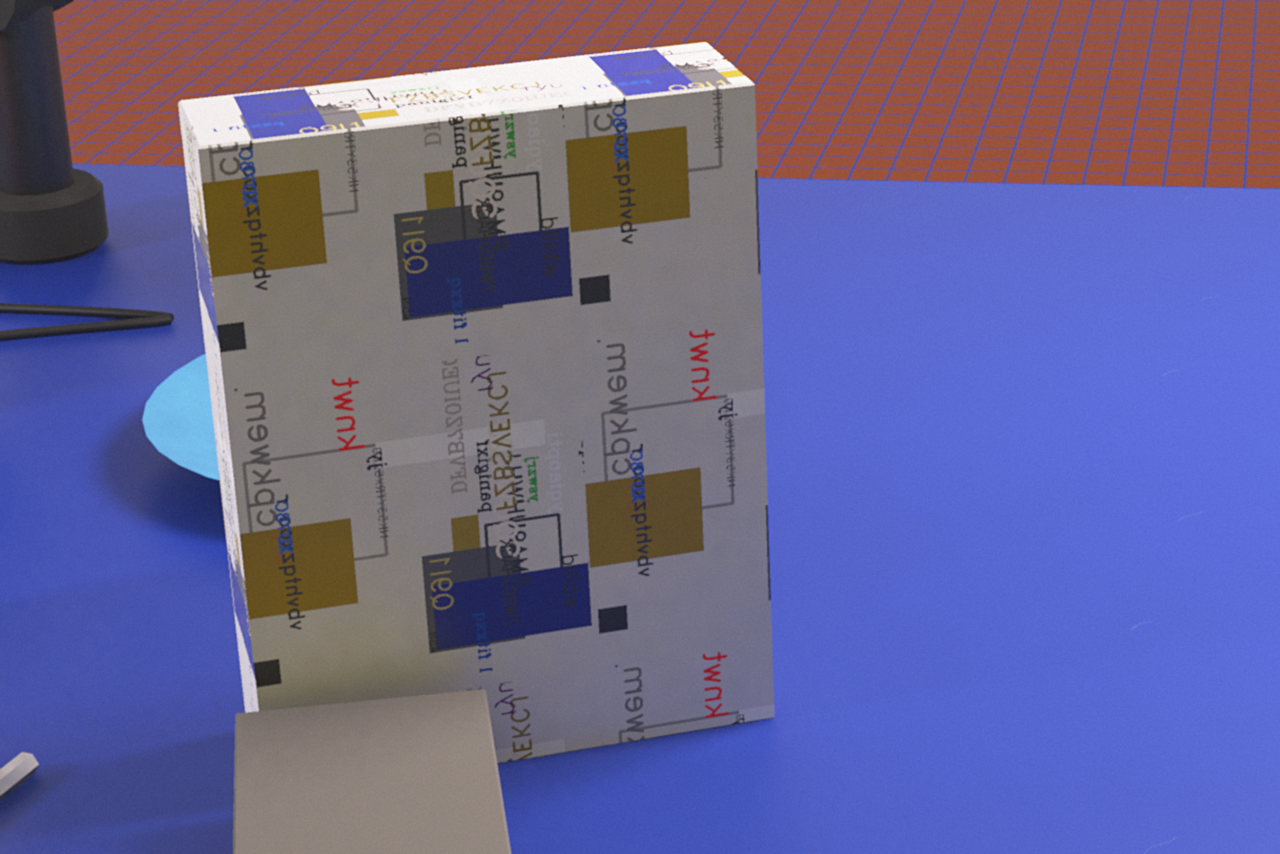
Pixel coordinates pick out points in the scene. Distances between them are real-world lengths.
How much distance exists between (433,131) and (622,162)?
6.3 cm

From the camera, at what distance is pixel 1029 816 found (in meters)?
0.94

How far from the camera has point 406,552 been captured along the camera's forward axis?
0.95m

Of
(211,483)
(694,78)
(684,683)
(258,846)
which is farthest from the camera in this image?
(211,483)

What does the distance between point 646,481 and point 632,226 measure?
9.0cm

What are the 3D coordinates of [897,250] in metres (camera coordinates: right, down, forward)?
(0.132, -0.090, 1.468)

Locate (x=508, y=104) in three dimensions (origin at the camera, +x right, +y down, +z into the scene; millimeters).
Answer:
(-42, -102, 909)

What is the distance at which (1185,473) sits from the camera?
1.19 meters

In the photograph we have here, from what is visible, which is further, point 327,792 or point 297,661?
point 297,661

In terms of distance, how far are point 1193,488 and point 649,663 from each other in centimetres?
29.8

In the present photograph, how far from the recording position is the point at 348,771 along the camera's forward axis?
90.5 cm

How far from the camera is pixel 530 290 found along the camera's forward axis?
92.6cm

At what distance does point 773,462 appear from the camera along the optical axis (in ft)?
4.00

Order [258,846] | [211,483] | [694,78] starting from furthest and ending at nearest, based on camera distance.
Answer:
1. [211,483]
2. [694,78]
3. [258,846]

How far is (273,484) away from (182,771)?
126 millimetres

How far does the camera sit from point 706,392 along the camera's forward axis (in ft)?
3.13

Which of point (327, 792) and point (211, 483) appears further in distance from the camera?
point (211, 483)

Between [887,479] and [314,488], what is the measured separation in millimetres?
338

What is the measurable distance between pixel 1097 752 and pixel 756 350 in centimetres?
18.1

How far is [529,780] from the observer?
3.198 feet

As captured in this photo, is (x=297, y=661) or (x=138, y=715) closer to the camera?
(x=297, y=661)

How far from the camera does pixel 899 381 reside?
130.0 cm

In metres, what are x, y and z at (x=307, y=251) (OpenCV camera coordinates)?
(-0.105, -0.055, 0.902)
